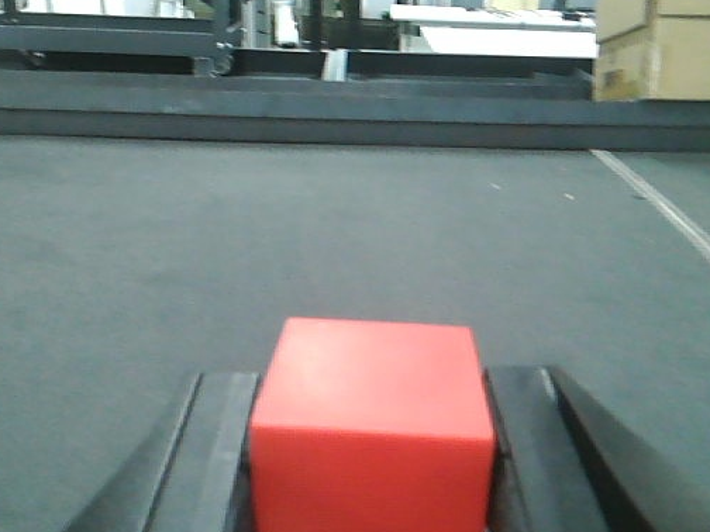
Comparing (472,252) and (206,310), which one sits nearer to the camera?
(206,310)

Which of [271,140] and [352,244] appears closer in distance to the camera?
[352,244]

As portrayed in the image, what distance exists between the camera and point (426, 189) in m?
0.902

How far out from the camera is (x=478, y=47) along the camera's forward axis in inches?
87.68

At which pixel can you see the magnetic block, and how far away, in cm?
[371, 460], 10.0 cm

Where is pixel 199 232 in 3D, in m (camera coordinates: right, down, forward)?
(-0.169, -0.036, 0.760)

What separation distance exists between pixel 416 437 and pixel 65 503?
0.376 m

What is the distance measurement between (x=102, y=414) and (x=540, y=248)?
0.470 meters

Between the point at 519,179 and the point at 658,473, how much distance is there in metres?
0.887

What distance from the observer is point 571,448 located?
9.3 centimetres

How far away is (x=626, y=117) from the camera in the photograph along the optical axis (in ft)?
3.415

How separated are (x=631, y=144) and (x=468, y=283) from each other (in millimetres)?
543

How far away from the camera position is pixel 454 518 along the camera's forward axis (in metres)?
0.101

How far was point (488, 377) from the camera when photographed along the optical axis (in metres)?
0.108

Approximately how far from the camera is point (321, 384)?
0.107 metres

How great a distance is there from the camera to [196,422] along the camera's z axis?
0.320 ft

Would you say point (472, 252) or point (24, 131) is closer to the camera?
point (472, 252)

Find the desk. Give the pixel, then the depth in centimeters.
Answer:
(124, 249), 71.9 centimeters

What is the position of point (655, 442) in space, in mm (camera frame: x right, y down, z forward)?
(201, 118, 473)
